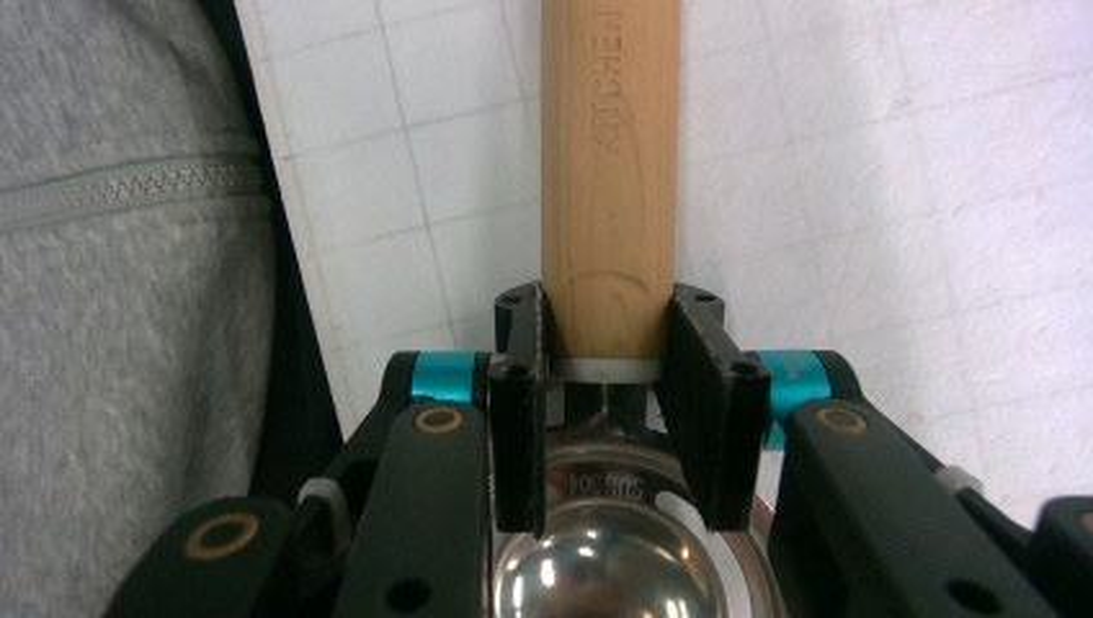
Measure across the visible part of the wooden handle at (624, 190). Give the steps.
Real size ≈ 2.0 cm
Opposite edges: (545, 190), (674, 190)
Size in the image = 674 − 545 = 129 px
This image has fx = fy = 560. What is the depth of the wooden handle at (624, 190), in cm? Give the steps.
Distance = focal length × real size / size in the image = 560 × 2.0 / 129 = 8.7 cm
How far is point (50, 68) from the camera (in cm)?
14.7
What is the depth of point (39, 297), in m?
0.16
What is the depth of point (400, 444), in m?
0.06
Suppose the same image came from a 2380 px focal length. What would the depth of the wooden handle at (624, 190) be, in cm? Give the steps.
Distance = focal length × real size / size in the image = 2380 × 2.0 / 129 = 36.9 cm
